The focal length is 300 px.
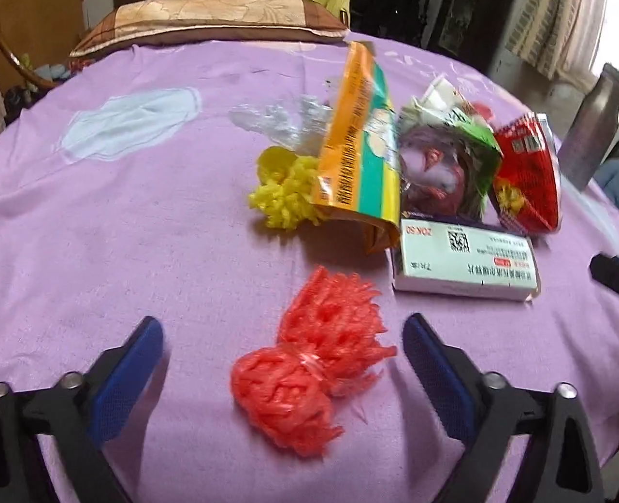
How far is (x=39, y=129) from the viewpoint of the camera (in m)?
0.199

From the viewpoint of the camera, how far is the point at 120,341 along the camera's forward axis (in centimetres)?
11.0

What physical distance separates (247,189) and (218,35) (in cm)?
48.2

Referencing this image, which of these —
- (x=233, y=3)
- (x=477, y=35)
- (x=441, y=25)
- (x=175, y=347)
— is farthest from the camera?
(x=441, y=25)

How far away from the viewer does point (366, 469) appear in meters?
0.093

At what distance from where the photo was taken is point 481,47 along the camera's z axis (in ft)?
4.005

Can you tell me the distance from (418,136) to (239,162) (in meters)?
0.126

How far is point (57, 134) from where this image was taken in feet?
0.658

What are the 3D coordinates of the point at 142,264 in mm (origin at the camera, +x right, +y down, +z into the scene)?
(-88, 8, 140)

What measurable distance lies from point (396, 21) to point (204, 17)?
2090 mm

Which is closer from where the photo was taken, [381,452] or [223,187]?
[381,452]

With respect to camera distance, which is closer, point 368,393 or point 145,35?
point 368,393

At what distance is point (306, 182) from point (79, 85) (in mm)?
397

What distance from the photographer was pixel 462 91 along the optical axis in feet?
1.507

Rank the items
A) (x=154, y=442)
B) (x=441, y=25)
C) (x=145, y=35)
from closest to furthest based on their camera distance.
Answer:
(x=154, y=442) → (x=145, y=35) → (x=441, y=25)

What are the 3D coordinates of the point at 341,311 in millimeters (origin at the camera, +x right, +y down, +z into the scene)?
(12, 22, 109)

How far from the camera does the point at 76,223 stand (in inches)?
5.75

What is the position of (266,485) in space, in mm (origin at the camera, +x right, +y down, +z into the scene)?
(-13, 86, 83)

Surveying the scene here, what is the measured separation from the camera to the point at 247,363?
0.097 metres

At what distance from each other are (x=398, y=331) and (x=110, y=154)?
0.241 metres

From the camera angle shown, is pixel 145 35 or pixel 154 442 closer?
pixel 154 442

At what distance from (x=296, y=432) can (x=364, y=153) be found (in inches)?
4.86

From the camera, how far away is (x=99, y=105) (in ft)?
0.803
